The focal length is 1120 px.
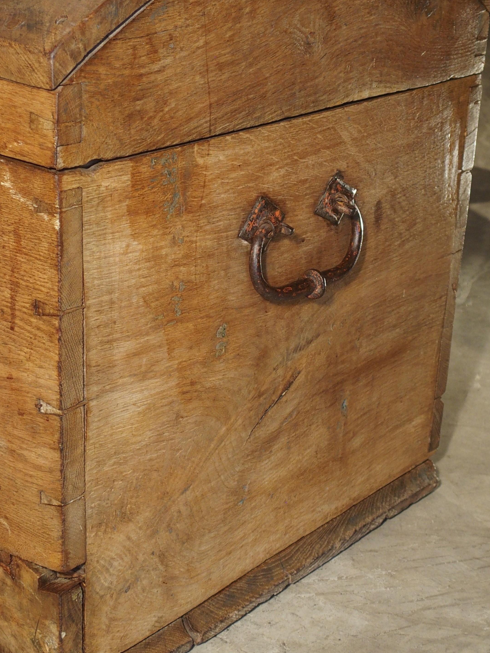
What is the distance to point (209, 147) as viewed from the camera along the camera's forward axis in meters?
1.16

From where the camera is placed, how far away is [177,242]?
3.81 feet

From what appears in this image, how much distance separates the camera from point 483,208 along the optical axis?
9.84 feet

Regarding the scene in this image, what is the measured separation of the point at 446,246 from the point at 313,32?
472mm

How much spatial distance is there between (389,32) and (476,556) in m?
0.74

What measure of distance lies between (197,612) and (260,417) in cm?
25

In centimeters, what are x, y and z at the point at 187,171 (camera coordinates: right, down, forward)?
(-6, -16, 115)

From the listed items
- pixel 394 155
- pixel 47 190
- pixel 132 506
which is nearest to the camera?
pixel 47 190

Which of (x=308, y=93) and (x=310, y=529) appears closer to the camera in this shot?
(x=308, y=93)

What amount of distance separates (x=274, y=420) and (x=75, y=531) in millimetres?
320

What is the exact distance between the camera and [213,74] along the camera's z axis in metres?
1.13

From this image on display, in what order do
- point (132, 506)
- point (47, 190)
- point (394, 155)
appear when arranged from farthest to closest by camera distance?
1. point (394, 155)
2. point (132, 506)
3. point (47, 190)

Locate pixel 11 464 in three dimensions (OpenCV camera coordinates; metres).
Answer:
(-0.24, 0.14, 1.16)

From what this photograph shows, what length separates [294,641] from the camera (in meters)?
1.40

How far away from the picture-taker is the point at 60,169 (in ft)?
3.32

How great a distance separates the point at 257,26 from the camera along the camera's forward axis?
1158 millimetres

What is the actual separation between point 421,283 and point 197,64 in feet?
1.94

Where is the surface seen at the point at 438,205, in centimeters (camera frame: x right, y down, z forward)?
(27, -17, 156)

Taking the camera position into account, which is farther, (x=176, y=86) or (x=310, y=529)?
(x=310, y=529)

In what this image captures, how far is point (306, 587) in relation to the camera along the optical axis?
1509 millimetres

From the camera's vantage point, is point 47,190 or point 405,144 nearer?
point 47,190

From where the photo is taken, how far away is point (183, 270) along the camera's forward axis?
118 centimetres

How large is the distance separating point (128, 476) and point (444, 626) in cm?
51
